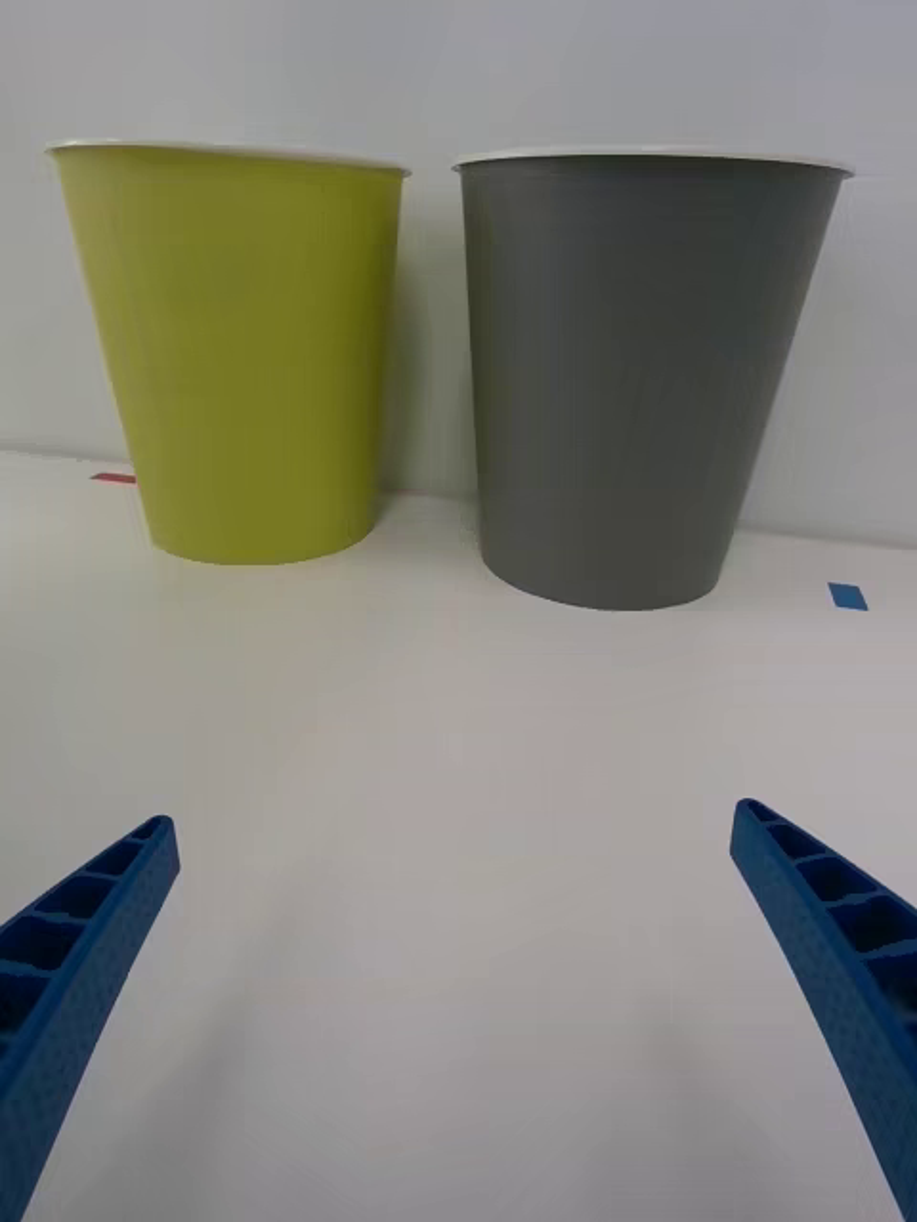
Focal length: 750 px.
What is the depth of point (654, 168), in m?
0.318
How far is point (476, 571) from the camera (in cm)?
48.0
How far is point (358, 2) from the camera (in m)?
0.466
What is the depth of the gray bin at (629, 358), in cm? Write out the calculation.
Physical span: about 22.9 cm
Edge pixels: (645, 608), (654, 154)
Span in the image = sqrt((654 - 645)^2 + (608 - 154)^2) = 454 px
Distance from the camera = focal length * physical span / span in the image = 750 * 22.9 / 454 = 37.8 cm
